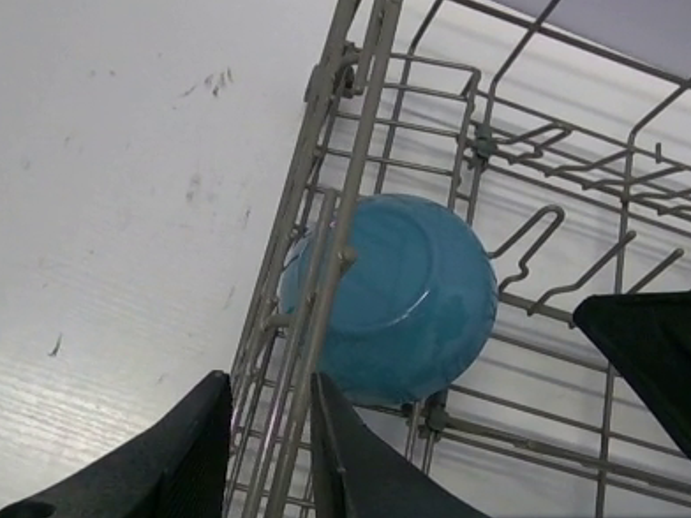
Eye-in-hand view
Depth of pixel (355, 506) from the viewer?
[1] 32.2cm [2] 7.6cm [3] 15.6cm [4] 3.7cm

[2]

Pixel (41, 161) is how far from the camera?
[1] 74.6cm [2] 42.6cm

[2]

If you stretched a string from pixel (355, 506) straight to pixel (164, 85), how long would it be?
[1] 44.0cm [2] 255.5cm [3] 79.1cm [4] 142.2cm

[1]

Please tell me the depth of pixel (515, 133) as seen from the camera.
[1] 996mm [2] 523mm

[2]

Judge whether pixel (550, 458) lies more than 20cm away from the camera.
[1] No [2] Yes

[2]

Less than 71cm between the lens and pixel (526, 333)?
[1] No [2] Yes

[2]

